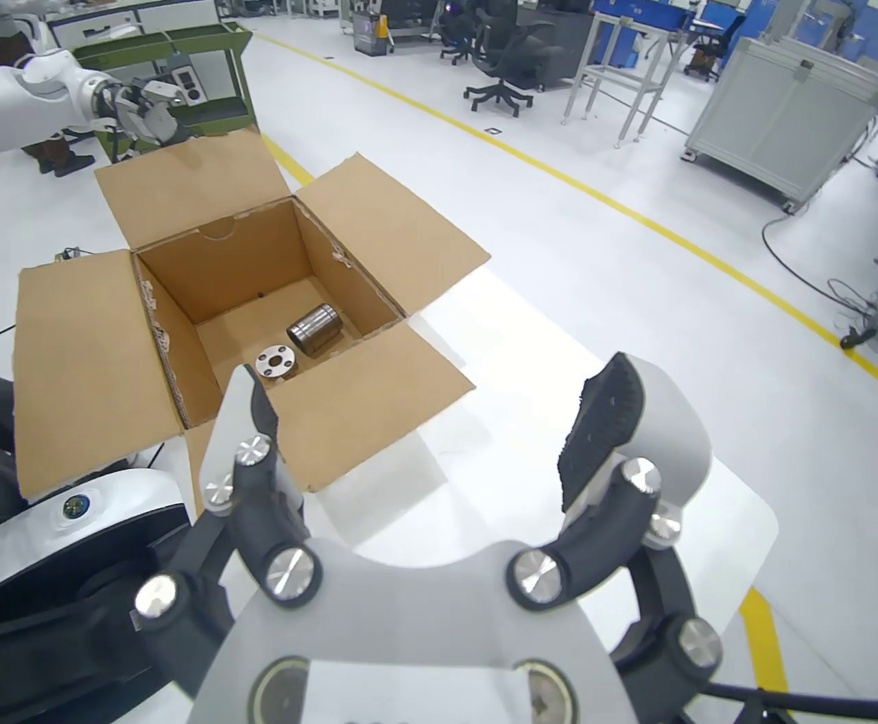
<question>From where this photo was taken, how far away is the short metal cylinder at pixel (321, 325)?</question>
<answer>Approx. 49.4 centimeters.</answer>
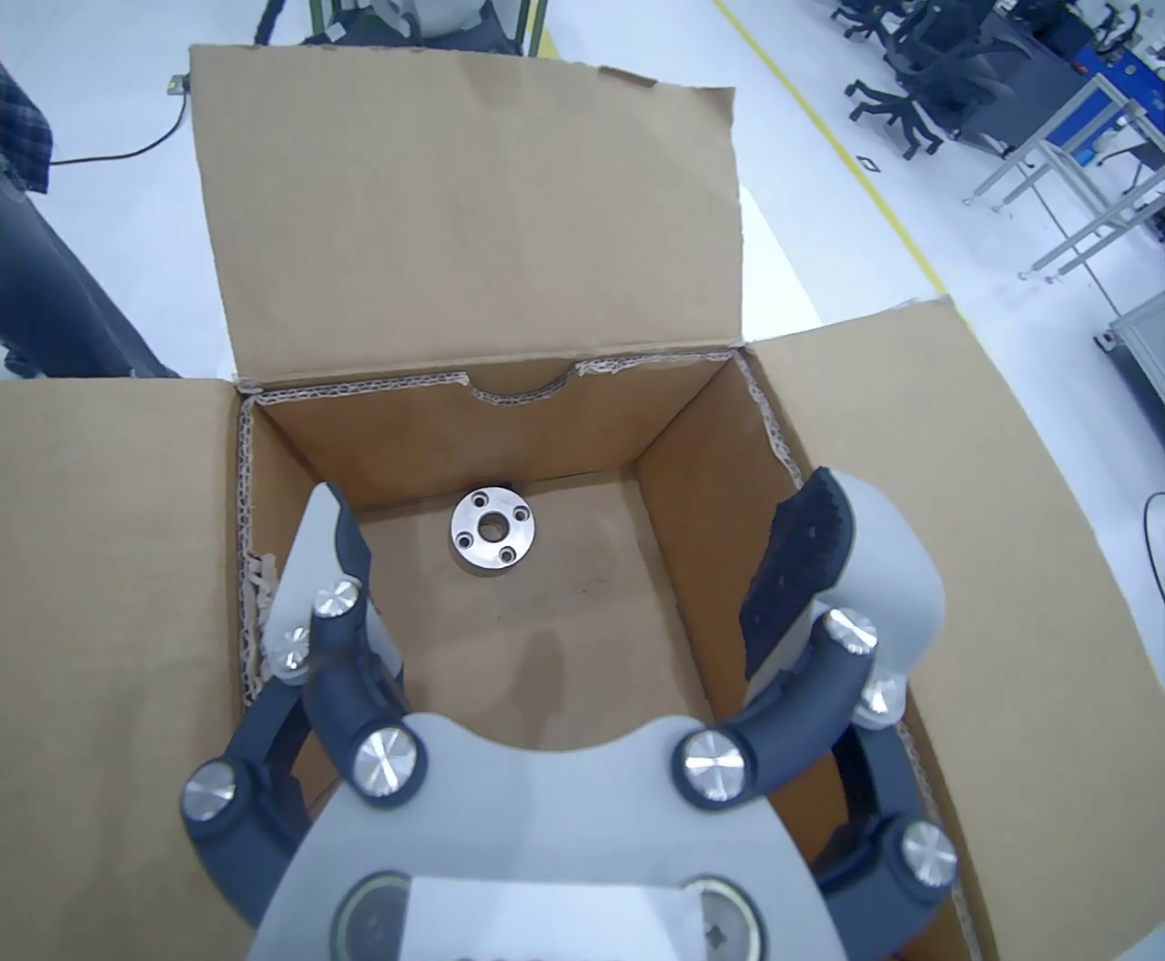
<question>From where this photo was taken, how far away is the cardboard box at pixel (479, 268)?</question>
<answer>Approx. 18.2 centimeters.</answer>
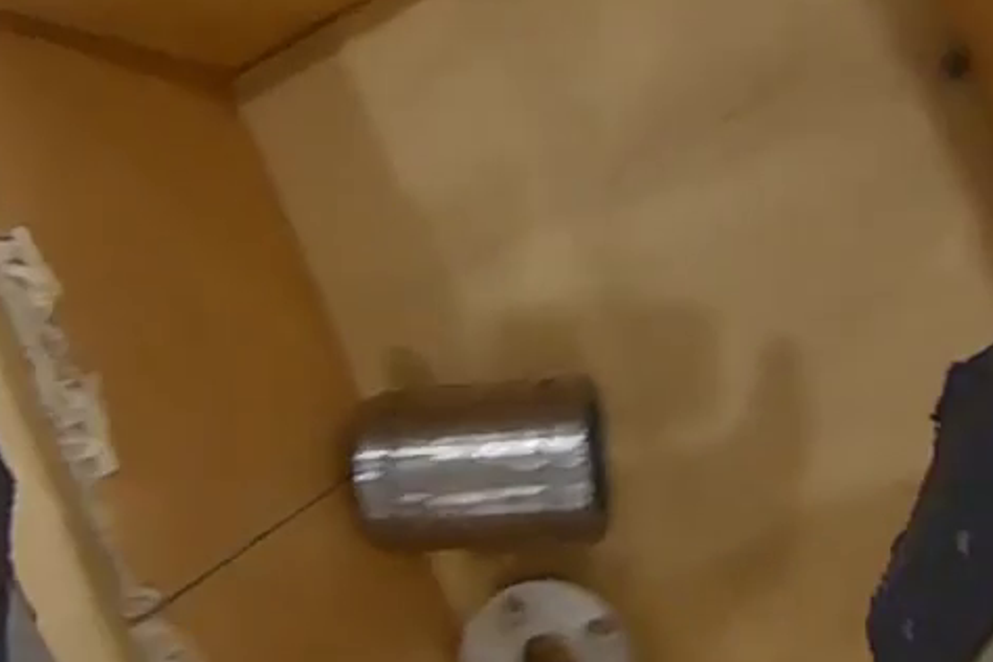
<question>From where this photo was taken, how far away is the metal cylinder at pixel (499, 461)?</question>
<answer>Approx. 29.5 centimeters.</answer>
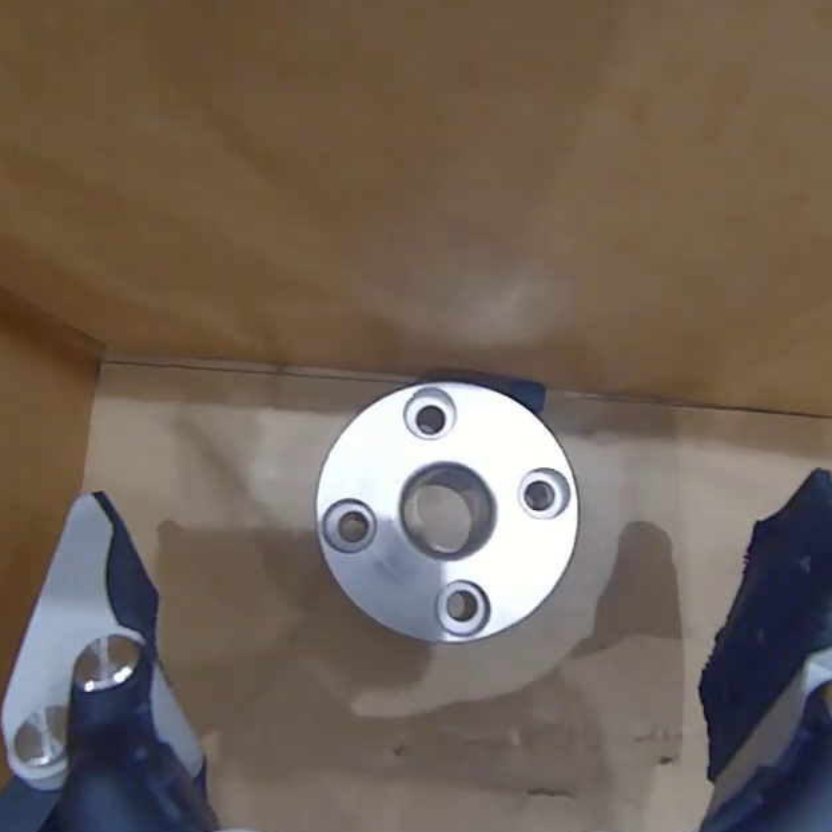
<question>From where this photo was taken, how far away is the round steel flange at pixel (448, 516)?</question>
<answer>Approx. 15.8 centimeters.</answer>
